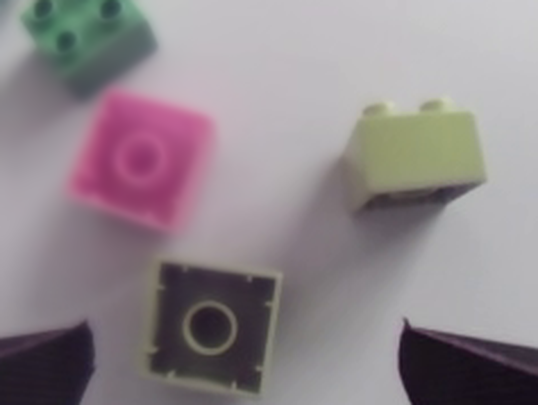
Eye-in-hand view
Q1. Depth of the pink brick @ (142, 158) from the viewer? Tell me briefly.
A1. The scene depth at the pink brick @ (142, 158) is 13.5 cm.

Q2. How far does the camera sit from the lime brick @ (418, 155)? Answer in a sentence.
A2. The camera's distance to the lime brick @ (418, 155) comes out to 12.1 cm.

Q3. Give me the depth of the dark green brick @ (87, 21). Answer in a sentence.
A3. The scene depth at the dark green brick @ (87, 21) is 14.0 cm.

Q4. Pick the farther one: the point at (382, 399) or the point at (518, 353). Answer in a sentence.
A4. Of the two, the point at (382, 399) and the point at (518, 353), the farther is the point at (382, 399).

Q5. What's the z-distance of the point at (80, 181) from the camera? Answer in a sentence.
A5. From the lens, the point at (80, 181) is about 13.0 cm away.

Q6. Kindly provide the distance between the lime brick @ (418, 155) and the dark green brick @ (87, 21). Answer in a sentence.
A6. Measured point to point, the lime brick @ (418, 155) and the dark green brick @ (87, 21) are 10.1 cm apart.

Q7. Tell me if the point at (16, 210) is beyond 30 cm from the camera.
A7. No

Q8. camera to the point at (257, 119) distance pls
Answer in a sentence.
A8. As far as I can tell, the point at (257, 119) is 15.4 cm from the camera.

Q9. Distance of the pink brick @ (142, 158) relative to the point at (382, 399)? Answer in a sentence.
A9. The segment joining the point at (382, 399) and the pink brick @ (142, 158) has a length of 9.6 cm.

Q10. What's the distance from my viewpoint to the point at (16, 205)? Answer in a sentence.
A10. The estimated depth of the point at (16, 205) from the camera is 14.9 cm.

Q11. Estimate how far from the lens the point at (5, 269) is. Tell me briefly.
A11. The point at (5, 269) sits 14.5 cm from the camera.

